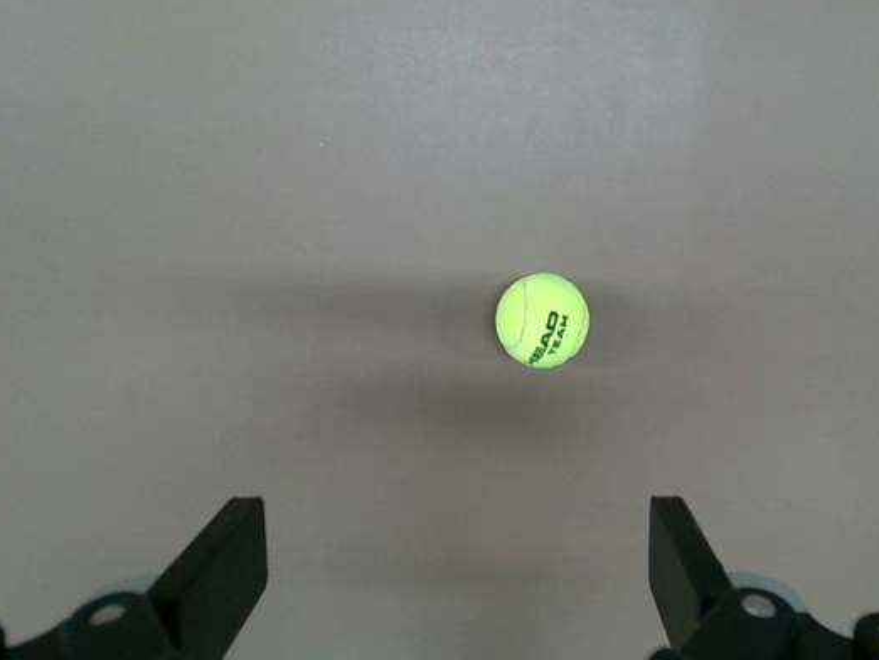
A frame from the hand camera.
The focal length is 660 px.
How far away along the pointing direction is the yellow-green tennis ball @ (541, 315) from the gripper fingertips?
30.7 cm
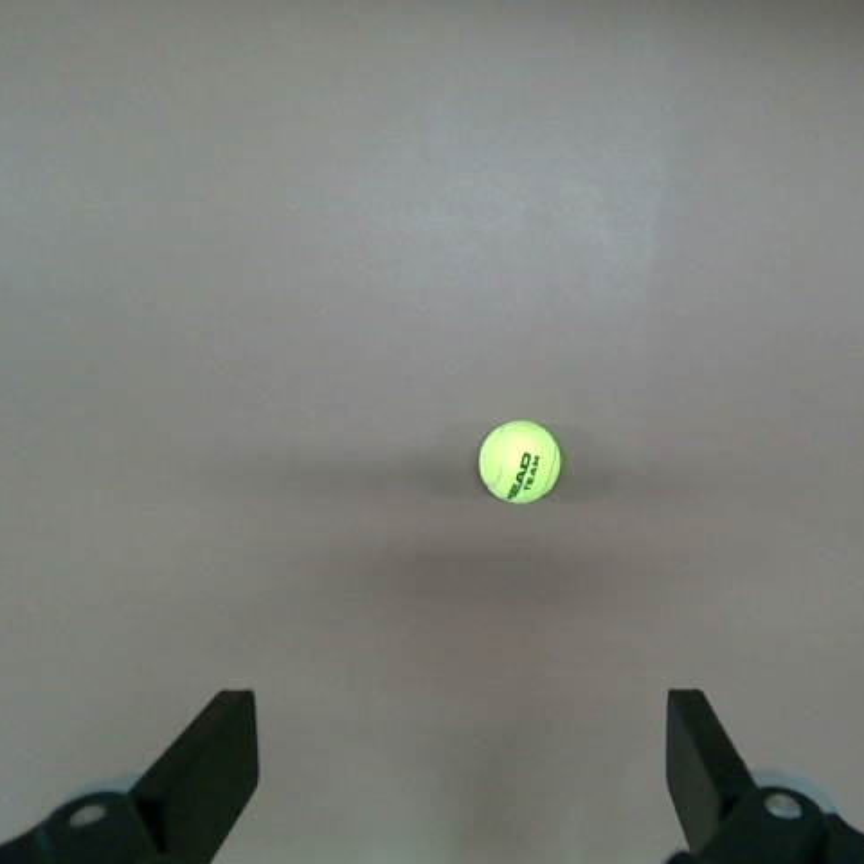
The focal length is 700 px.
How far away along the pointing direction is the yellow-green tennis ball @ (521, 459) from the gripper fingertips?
42.1 cm
